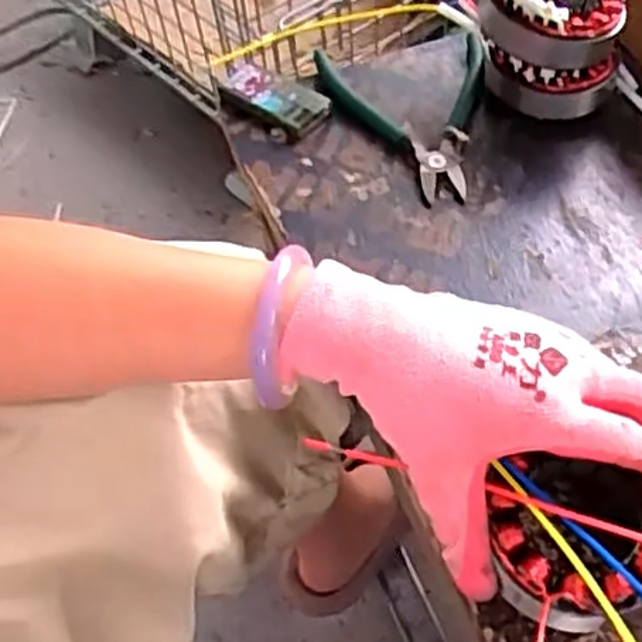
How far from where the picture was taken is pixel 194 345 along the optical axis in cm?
35.5

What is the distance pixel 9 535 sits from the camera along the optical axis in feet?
1.254

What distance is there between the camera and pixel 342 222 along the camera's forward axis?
492mm

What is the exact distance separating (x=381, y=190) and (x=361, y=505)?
13.11 inches

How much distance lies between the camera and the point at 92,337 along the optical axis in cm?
35.9

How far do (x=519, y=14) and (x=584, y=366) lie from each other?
23.9 centimetres

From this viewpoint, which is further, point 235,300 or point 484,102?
point 484,102

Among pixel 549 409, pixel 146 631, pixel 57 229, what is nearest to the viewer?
pixel 549 409

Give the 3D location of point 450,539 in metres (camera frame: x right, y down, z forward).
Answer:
(0.055, 0.091, 0.342)

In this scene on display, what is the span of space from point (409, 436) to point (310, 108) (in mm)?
276

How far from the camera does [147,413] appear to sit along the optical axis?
389 millimetres

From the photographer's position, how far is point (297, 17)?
1074mm

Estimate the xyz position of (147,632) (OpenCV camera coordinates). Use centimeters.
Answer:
(-8.3, 15.5, 43.5)

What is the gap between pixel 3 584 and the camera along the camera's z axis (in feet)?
1.265

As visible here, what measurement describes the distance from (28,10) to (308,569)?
1.282m

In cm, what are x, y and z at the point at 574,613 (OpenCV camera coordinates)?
(10.3, 11.9, 32.4)

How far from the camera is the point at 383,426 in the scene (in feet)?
1.107

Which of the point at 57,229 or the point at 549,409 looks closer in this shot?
the point at 549,409

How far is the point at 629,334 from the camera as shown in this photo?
0.428 metres

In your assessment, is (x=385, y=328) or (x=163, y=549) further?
(x=163, y=549)

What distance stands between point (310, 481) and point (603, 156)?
0.945 feet

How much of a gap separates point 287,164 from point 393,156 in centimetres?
6.6

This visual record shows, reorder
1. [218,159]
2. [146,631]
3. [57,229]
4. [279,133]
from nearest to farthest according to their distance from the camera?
1. [57,229]
2. [146,631]
3. [279,133]
4. [218,159]
